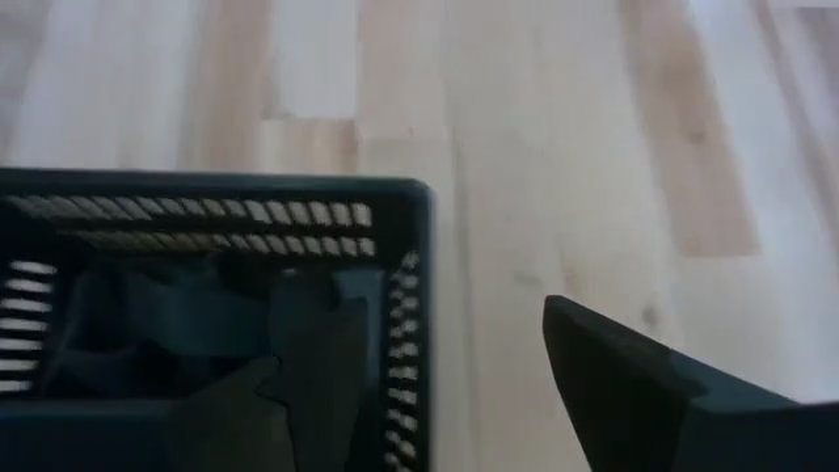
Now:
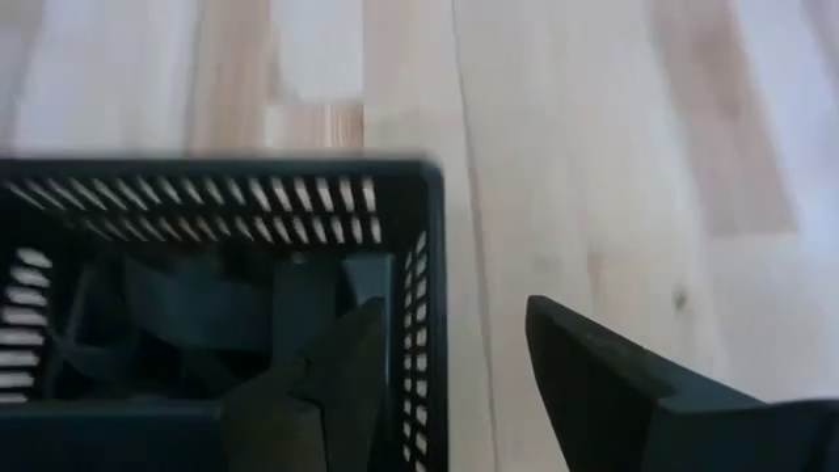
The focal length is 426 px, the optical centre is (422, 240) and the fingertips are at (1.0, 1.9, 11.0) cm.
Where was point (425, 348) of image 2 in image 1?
[414, 360]
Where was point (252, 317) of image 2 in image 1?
[248, 327]
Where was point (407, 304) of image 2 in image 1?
[394, 316]
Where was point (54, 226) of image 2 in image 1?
[51, 235]
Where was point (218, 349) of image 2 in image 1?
[214, 356]
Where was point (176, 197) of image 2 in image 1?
[175, 210]
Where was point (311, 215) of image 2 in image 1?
[306, 230]
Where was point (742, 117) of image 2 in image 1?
[709, 144]
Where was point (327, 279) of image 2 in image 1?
[319, 292]
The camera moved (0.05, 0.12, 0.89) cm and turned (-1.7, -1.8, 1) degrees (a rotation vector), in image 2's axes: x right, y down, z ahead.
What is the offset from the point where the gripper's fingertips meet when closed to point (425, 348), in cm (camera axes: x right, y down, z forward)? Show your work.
Match in image 1: (414, 360)
Lens distortion: small
Corrected for the turn = (414, 360) rotated by (1.7, 1.8, -1) degrees = (429, 346)
Disparity in x = 429 - 425 = 4 px, too small to triangulate
Estimated depth: about 12.3 cm
Right of the camera = (x - centre x) * depth / focal length = (425 - 422) * 12.3 / 426 = 0.1 cm
Down from the camera = (y - centre y) * depth / focal length = (348 - 240) * 12.3 / 426 = 3.1 cm
Offset = (right, down, depth) - fingertips = (0.1, 3.1, 12.3) - (1.0, 1.9, 11.0) = (-0.9, 1.2, 1.3) cm
Would the fingertips close on that exact spot? maybe
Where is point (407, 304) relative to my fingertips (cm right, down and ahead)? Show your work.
Match in image 1: (394, 316)
Lens distortion: small
Corrected for the turn = (394, 316) rotated by (1.7, 1.8, -1) degrees = (409, 303)
Disparity in x = 409 - 407 = 2 px, too small to triangulate
Estimated depth: about 15.0 cm
Right of the camera = (x - centre x) * depth / focal length = (407 - 422) * 15.0 / 426 = -0.5 cm
Down from the camera = (y - centre y) * depth / focal length = (304 - 240) * 15.0 / 426 = 2.3 cm
Offset = (right, down, depth) - fingertips = (-0.5, 2.3, 15.0) - (1.0, 1.9, 11.0) = (-1.5, 0.4, 4.0) cm
Would the fingertips close on that exact spot? no
